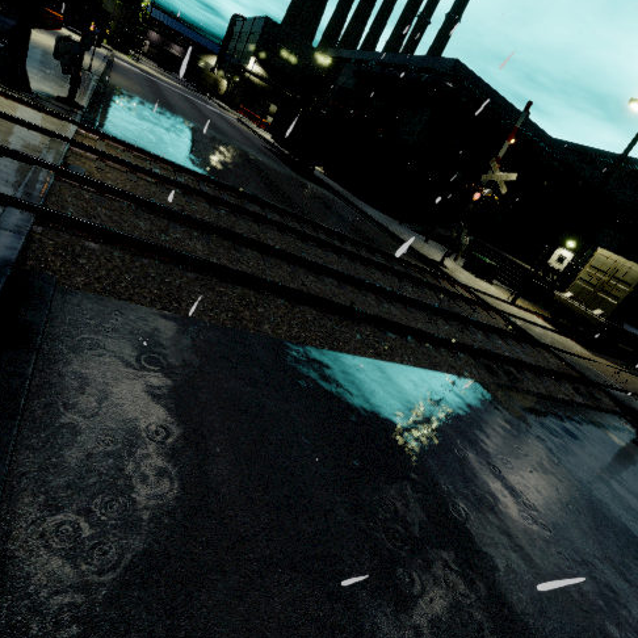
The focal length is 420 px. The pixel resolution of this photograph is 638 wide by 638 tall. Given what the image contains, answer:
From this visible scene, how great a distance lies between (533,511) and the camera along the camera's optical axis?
5509 mm

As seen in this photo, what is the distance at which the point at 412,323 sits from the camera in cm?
1016

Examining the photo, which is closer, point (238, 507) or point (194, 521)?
point (194, 521)

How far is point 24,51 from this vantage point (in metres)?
10.1

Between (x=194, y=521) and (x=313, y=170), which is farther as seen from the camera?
(x=313, y=170)

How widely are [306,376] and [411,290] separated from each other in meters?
8.65

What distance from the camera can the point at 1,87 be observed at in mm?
10015

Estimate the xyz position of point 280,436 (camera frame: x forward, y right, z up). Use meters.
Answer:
(4.33, -0.41, -1.22)

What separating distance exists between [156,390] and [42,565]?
1847mm

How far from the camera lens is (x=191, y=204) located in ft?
32.4

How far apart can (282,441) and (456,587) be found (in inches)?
79.5

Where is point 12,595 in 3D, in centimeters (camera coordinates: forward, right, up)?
(214, -163, -147)

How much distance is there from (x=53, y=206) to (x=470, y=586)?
704 cm

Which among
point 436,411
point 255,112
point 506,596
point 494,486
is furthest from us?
point 255,112

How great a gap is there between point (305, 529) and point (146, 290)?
3.60 meters

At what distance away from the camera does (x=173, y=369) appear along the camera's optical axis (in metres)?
4.43

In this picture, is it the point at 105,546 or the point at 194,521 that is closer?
the point at 105,546

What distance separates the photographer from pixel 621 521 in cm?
650

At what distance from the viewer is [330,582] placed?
124 inches

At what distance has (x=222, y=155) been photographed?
792 inches

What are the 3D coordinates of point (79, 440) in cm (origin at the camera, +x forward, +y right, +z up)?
(313, -184, -93)

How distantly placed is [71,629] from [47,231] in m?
4.74

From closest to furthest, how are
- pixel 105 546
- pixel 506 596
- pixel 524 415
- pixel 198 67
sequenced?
pixel 105 546, pixel 506 596, pixel 524 415, pixel 198 67
